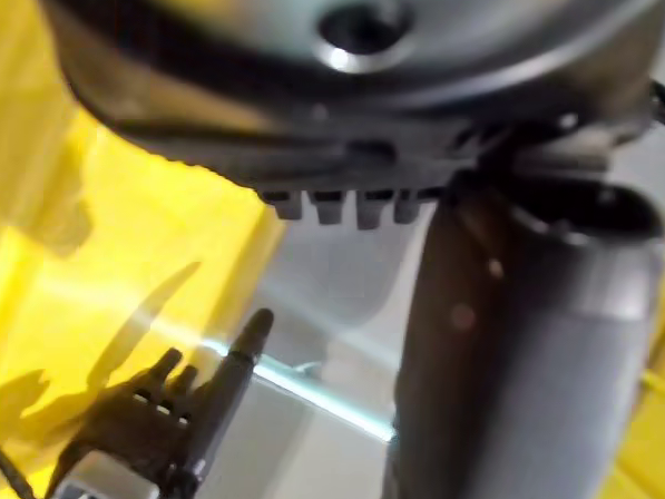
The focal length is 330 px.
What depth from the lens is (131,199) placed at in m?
0.17

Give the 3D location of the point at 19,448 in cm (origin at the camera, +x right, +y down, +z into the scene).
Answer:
(-16.5, 10.5, 17.2)

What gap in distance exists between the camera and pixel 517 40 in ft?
0.13

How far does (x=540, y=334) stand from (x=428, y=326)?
0.066ft

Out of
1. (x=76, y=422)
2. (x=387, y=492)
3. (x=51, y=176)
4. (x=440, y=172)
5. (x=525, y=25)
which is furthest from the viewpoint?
(x=76, y=422)

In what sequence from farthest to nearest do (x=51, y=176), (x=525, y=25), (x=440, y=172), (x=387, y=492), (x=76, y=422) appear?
(x=76, y=422) → (x=51, y=176) → (x=387, y=492) → (x=440, y=172) → (x=525, y=25)

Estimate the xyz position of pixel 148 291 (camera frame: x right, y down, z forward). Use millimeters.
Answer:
(-124, 29, 229)

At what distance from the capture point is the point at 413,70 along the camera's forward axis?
0.04m

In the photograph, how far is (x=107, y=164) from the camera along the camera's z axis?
0.466ft

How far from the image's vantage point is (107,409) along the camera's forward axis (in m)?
0.20

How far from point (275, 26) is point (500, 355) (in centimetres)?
5.1

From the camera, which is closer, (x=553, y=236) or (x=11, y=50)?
(x=553, y=236)

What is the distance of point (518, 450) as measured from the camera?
0.05 meters

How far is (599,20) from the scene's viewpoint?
3.7 centimetres

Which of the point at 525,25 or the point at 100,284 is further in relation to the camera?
the point at 100,284

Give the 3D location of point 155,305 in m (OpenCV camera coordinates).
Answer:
(-0.131, 0.042, 0.249)

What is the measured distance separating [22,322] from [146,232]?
7.1cm

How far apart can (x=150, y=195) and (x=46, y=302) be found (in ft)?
0.22

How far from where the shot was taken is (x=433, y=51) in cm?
4.0

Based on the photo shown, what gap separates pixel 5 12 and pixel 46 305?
0.11 m

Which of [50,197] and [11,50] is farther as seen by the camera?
[50,197]

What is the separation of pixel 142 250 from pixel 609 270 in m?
0.21

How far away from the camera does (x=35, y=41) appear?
96mm
